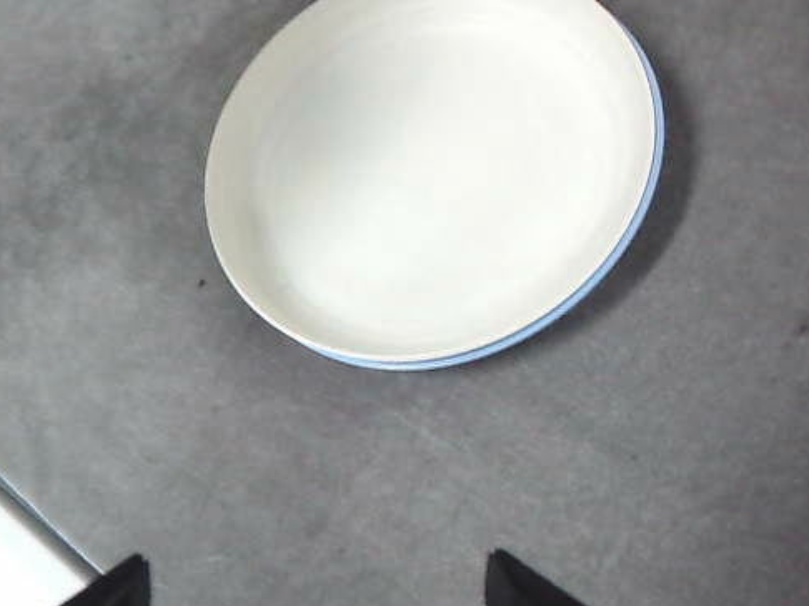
EE-frame delta to the white plate at 433,167: 58mm to the right, 44mm up, 277mm forward.
fingertip-to-blue plate at 468,183 lateral offset: 72mm to the right.
fingertip approach offset of the blue plate at 468,183: 263mm.
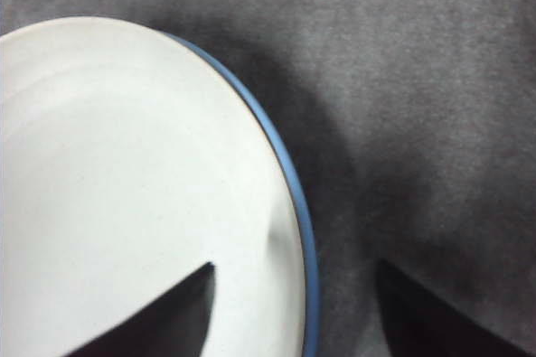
EE-frame delta to the white plate at 132,186: 68mm to the left, 7mm up, 53mm forward.
